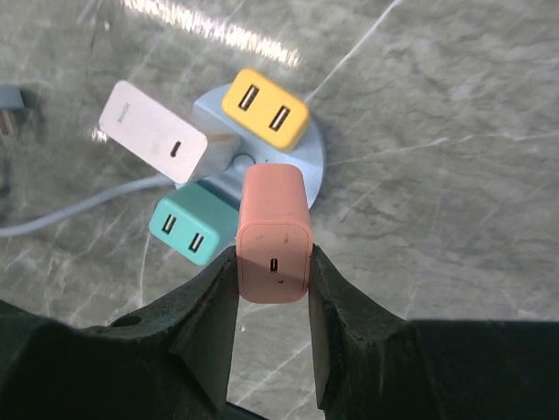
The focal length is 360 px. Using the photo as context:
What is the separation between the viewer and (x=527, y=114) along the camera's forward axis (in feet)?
0.724

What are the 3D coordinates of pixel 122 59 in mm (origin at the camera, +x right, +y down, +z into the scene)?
(-112, -108, 256)

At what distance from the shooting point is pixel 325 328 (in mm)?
86

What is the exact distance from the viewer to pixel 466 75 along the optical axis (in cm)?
22.2

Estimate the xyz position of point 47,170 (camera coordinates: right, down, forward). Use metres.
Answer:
(-0.186, -0.031, 0.288)

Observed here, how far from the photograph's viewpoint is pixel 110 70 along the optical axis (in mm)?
260

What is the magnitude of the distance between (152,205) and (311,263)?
184 millimetres

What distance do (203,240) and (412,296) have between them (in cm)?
16.0

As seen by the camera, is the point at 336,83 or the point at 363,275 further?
the point at 363,275

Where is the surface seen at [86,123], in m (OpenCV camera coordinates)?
(-0.146, -0.066, 0.272)

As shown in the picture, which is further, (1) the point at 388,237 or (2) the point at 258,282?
(1) the point at 388,237

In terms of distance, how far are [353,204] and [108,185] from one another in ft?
0.617

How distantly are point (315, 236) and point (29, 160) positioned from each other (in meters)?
0.235

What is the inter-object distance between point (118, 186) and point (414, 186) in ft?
0.722

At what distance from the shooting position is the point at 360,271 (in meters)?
0.263

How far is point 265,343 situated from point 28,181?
0.233 m

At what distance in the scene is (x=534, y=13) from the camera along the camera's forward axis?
20.8cm

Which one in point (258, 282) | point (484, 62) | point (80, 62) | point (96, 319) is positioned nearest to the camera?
point (258, 282)

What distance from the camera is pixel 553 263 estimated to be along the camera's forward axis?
0.782 ft

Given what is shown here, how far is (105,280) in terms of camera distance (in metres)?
0.302

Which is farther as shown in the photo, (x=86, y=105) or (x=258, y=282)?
(x=86, y=105)

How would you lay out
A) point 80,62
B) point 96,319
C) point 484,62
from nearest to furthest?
1. point 484,62
2. point 80,62
3. point 96,319

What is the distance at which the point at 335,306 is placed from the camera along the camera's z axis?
0.083 m
